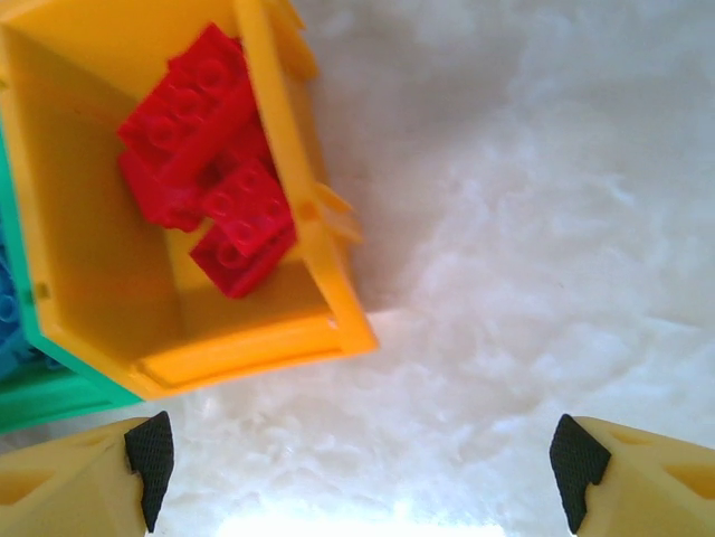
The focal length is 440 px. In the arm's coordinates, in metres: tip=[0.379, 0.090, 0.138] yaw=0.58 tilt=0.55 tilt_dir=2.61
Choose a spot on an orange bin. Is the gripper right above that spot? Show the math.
Orange bin: at (123, 295)
Where the gripper would land: (426, 354)
Error right in the picture ≈ -0.134 m
Error up in the picture ≈ 0.031 m
Picture right, in the arm's axes = (cos(yaw), sin(yaw)) = (cos(0.58), sin(0.58)) = (0.836, 0.548)
Picture up, in the arm's axes = (-sin(yaw), cos(yaw)) = (-0.548, 0.836)
Move = error right × picture right + error up × picture up = -0.134 × (0.836, 0.548) + 0.031 × (-0.548, 0.836) = (-0.129, -0.048) m
Goal = tip + move = (0.379, 0.090) + (-0.129, -0.048) = (0.250, 0.042) m
Length of the move = √((-0.129)² + (-0.048)²) = 0.138 m
Lined up (within 0.02 m)? 0.138 ≥ 0.02, so no
